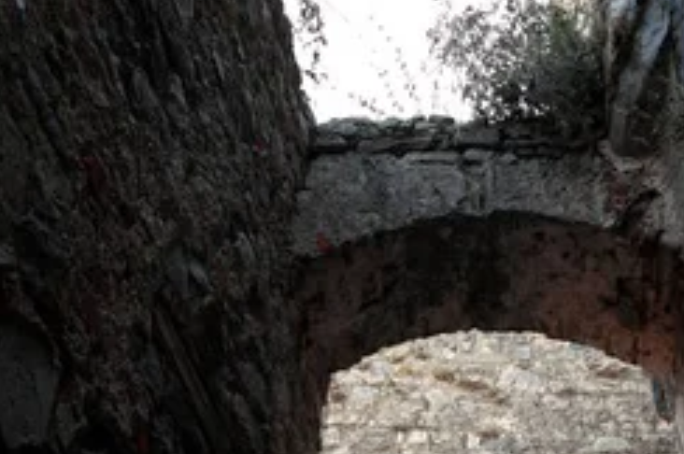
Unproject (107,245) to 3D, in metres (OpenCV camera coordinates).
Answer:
(-0.44, 0.04, 2.00)

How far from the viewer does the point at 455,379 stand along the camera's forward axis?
6.44 metres

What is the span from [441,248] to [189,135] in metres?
1.22

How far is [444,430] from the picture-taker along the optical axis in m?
6.12

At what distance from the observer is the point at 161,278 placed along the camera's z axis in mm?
2239

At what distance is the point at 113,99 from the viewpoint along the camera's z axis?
2.16 meters

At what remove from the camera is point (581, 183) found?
3457 millimetres

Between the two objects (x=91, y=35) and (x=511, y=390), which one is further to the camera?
(x=511, y=390)

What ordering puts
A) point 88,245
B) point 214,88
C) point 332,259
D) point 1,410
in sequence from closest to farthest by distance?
point 1,410 < point 88,245 < point 214,88 < point 332,259

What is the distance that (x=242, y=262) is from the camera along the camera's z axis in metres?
2.82

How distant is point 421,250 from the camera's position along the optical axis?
3508mm

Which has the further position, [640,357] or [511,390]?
[511,390]

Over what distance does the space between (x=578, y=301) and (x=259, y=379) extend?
1.37 metres

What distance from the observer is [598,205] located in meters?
3.38

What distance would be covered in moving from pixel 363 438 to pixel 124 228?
4250mm

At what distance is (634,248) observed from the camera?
3305 mm

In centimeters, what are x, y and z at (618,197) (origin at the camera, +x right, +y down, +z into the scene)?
(97, -11, 336)

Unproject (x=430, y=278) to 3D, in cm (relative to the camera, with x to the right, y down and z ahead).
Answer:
(33, 19, 359)

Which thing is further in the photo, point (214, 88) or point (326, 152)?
point (326, 152)

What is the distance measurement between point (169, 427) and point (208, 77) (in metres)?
1.08

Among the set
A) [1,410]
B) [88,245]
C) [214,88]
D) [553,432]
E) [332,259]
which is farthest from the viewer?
[553,432]

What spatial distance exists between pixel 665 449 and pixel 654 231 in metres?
3.20

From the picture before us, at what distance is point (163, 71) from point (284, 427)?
1.12 metres
